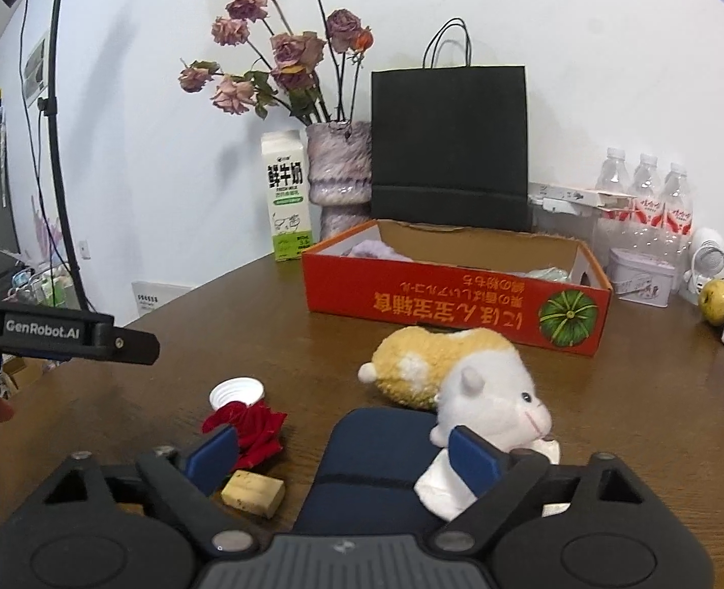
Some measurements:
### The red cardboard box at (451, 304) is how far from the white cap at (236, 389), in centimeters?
Just about 21.3 cm.

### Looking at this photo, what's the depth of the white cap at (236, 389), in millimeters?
Roughly 262 mm.

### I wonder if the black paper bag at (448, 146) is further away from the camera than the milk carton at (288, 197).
no

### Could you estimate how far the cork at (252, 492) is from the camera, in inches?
I'd say 7.0 in.

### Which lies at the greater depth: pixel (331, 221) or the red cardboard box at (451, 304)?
It's pixel (331, 221).

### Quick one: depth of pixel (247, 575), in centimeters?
Looks like 4.1 cm.

